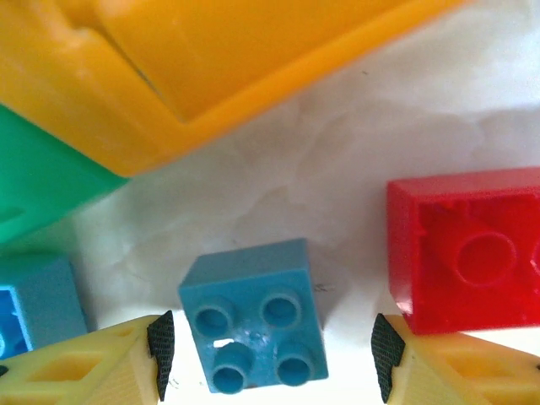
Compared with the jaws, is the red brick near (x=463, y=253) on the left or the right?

right

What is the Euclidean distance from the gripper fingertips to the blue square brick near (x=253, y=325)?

around 1.5 cm

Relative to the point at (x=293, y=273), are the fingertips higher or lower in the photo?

lower

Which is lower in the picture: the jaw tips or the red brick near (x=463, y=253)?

the jaw tips

